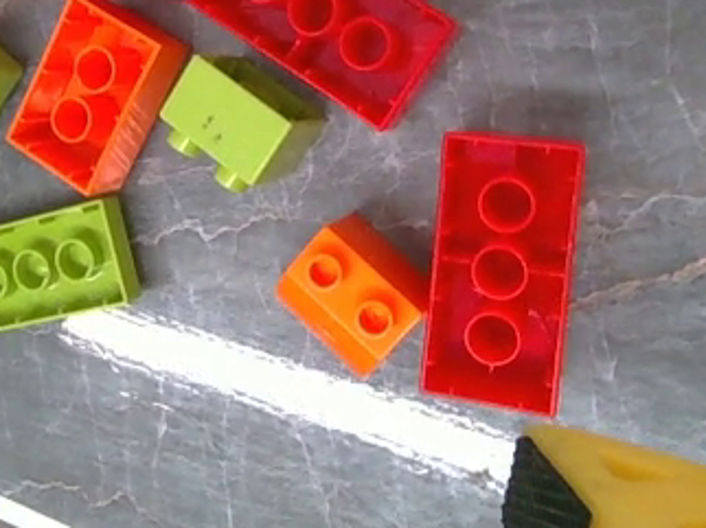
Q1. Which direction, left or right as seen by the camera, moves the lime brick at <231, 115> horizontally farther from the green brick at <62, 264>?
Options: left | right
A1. right

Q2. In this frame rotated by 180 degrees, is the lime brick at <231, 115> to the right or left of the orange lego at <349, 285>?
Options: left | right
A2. right

